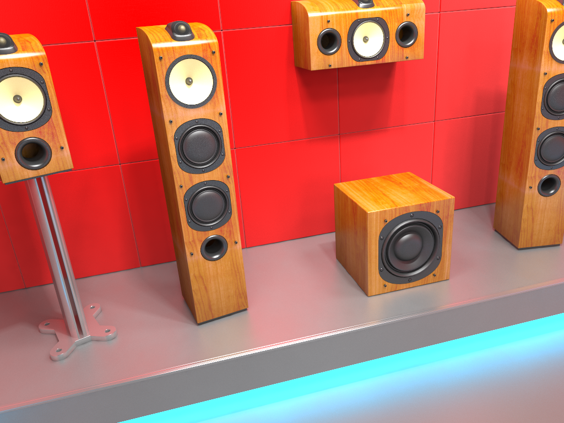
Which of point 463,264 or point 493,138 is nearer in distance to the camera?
point 463,264

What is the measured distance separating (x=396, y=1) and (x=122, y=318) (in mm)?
1651

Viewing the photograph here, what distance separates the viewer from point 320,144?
2.29 metres

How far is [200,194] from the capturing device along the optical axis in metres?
1.65

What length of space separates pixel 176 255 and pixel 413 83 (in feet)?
4.44

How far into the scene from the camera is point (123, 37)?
1919 millimetres

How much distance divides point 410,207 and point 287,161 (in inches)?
26.9

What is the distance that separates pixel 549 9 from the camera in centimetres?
180

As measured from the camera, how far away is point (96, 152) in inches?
80.5

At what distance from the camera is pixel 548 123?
1.96 meters

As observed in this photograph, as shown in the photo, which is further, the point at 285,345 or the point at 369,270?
the point at 369,270

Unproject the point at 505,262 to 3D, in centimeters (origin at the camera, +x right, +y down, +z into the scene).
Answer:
(95, 22, 208)

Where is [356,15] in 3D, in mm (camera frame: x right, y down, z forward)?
(290, -760, 1897)

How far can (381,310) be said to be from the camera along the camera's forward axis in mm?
1820

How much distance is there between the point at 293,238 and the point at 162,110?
1108mm

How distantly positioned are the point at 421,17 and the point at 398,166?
730mm

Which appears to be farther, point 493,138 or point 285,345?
point 493,138

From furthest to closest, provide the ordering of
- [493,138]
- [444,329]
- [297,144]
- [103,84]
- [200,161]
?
[493,138]
[297,144]
[103,84]
[444,329]
[200,161]

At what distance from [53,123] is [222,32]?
84 cm

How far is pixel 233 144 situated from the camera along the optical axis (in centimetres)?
218

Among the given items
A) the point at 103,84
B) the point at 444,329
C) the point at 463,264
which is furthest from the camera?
the point at 463,264

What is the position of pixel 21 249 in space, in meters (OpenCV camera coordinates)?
(-1.12, 0.16, 2.10)

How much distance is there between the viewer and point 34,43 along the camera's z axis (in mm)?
1433
